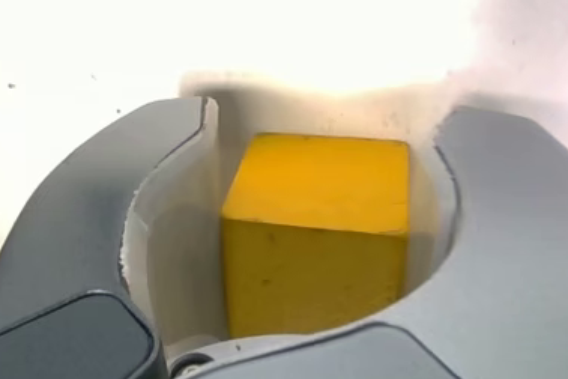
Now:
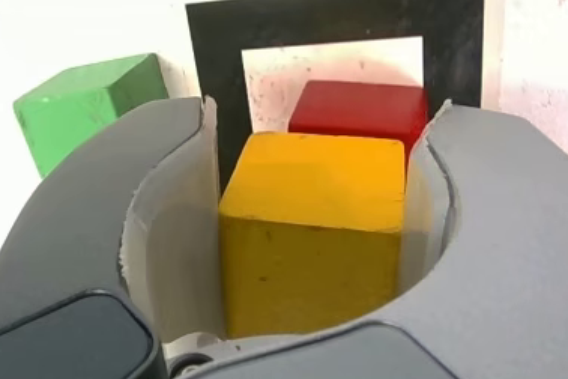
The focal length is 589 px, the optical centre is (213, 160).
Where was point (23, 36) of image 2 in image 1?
out of view
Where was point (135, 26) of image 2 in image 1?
out of view
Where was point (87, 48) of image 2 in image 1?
out of view
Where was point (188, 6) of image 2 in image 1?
out of view
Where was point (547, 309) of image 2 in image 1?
on the gripper
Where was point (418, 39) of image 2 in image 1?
out of view
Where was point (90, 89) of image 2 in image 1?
out of view
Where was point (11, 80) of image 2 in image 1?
out of view
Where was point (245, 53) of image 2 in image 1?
out of view
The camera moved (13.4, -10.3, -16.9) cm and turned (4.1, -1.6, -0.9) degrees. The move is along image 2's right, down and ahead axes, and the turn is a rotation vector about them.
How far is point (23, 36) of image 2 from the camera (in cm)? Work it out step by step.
In image 1: out of view, so can't triangulate
Estimated depth ≈ 23.5 cm
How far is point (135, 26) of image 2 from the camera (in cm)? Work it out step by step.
In image 1: out of view, so can't triangulate
Estimated depth ≈ 21.9 cm
